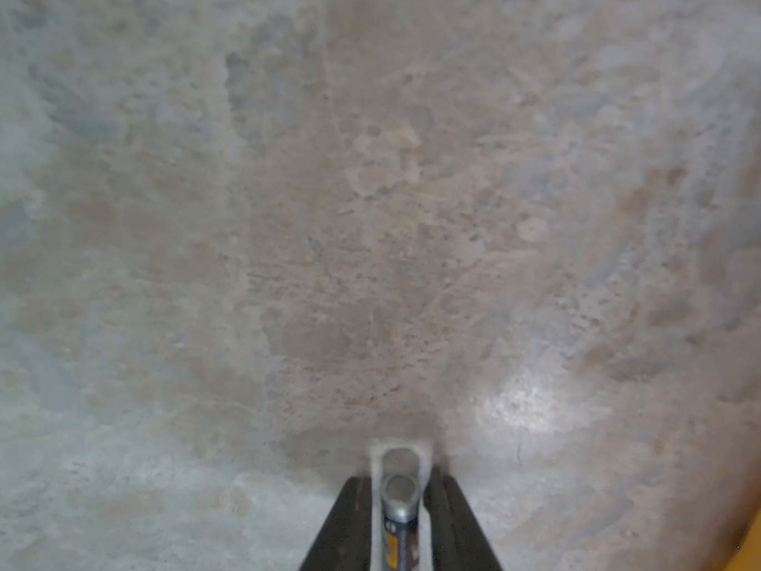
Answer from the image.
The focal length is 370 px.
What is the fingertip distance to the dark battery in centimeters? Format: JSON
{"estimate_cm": 0.7}
